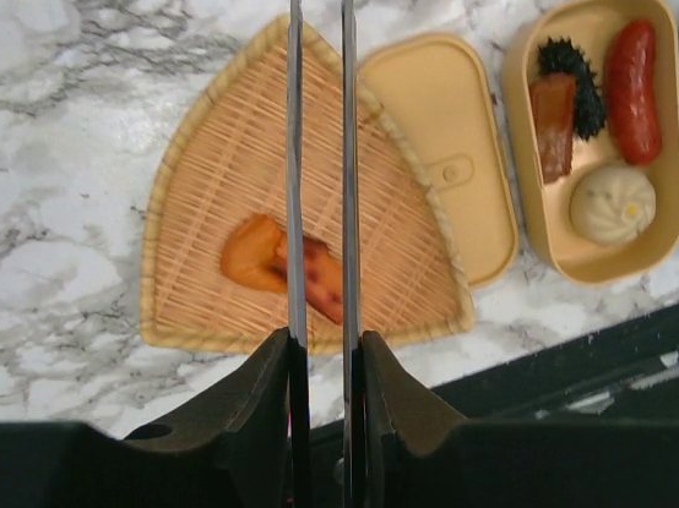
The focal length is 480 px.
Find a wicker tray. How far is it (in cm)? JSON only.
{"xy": [221, 171], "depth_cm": 32.7}
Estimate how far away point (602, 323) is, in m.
0.406
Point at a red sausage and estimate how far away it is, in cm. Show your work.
Pixel: (633, 119)
Edges: (627, 25), (636, 164)
Size in the image = √((636 − 627)² + (164 − 25)²) = 139 px
Physical size ≈ 9.1 cm
Distance from the camera = focal length × physical size ÷ size in the image = 480 × 9.1 ÷ 139 = 31.4 cm
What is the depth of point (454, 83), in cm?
32.9
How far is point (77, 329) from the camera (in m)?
0.364
